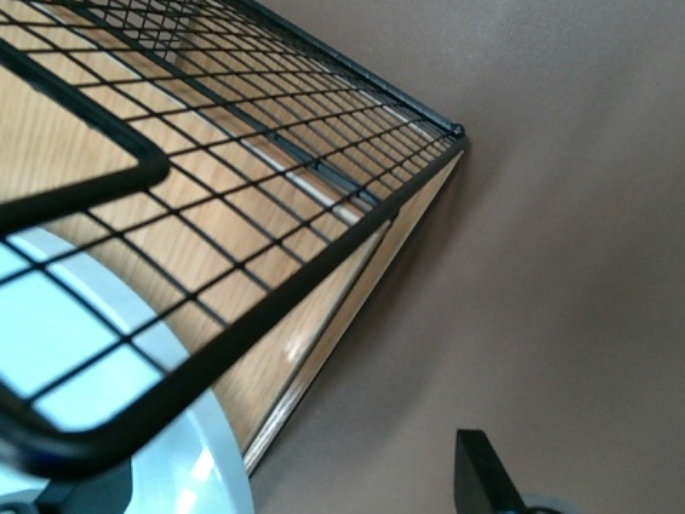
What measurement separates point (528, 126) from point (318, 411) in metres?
0.21

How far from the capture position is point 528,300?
28.5 cm

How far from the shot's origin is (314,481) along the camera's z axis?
37.3cm

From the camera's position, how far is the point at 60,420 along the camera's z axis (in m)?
0.18

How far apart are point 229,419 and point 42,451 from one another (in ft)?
0.39

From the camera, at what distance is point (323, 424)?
355 mm

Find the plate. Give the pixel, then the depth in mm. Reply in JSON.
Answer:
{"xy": [19, 324], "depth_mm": 179}

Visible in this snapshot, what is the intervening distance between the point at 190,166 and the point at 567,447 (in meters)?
0.27

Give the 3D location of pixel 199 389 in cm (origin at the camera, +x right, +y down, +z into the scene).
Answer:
(-1.6, 1.5, 6.1)

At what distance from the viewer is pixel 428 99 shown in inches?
10.65

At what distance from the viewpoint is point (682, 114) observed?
23.6 cm

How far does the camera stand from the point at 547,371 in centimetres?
29.3

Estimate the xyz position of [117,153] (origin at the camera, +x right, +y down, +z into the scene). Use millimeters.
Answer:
(-60, -28, 146)

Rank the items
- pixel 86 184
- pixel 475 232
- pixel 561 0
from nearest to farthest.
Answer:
pixel 86 184 → pixel 561 0 → pixel 475 232

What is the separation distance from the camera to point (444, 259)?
0.962 feet

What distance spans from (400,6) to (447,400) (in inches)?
8.37

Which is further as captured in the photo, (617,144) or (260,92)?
(617,144)

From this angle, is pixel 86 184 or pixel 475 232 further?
pixel 475 232
